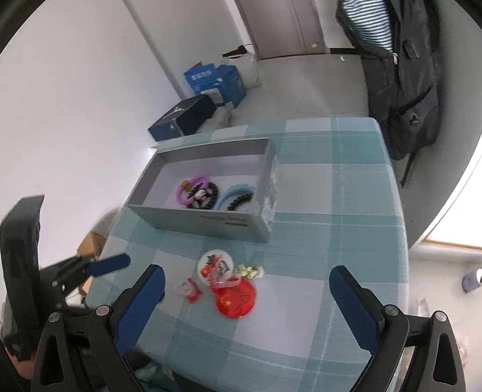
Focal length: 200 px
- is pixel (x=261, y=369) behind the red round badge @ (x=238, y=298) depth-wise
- No
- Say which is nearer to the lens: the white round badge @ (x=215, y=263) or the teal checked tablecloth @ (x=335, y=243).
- The teal checked tablecloth
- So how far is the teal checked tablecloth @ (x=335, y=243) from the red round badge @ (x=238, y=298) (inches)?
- About 4.3 in
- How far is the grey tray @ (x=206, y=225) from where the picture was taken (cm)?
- About 20.9 cm
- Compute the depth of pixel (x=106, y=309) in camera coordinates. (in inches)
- About 2.4 in
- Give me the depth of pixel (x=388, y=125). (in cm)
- About 32.8 cm
